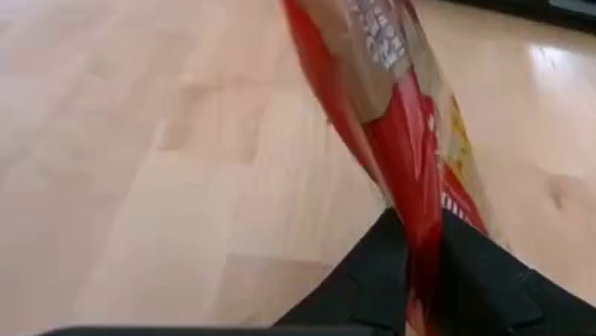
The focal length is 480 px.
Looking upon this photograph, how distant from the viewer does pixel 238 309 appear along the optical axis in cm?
18.1

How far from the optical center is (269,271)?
0.634 feet

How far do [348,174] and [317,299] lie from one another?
0.172 meters

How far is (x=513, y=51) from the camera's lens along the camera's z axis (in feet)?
1.163

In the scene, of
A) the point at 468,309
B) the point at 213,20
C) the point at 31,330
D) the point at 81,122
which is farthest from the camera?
the point at 213,20

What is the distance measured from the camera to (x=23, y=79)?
0.253 meters

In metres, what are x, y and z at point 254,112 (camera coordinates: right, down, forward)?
(-0.022, -0.030, 0.260)

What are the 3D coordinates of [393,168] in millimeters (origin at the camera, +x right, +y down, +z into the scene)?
(18, 0, 90)

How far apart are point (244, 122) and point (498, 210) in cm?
13.7

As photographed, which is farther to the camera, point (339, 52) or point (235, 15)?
point (235, 15)

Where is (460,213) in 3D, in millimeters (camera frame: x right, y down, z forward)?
(35, 10, 100)

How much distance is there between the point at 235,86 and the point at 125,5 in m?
0.102

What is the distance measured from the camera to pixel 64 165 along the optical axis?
219mm

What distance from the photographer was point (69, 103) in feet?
0.806

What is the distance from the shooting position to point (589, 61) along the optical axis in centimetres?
36.4

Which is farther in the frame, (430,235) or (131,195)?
(131,195)

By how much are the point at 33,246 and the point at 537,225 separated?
21.7 cm

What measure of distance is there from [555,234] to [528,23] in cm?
24.7

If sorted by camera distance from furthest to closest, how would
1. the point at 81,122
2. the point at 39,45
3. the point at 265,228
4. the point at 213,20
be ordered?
the point at 213,20 > the point at 39,45 > the point at 81,122 > the point at 265,228

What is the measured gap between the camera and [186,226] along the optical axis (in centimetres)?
20.3

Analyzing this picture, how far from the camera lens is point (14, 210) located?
0.657 ft

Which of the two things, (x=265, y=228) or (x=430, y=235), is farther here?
(x=265, y=228)

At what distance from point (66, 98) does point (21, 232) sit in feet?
0.259
